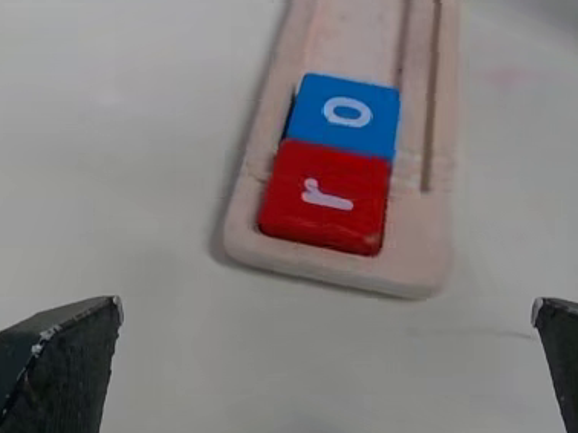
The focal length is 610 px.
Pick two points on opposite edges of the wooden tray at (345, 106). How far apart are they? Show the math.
Real span ≈ 5.9 cm
Endpoints: (263, 90), (456, 129)
Span in the image = sqrt((456 - 263)^2 + (129 - 90)^2) = 197 px
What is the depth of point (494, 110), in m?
0.186
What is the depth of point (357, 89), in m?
0.184
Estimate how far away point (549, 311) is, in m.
0.097
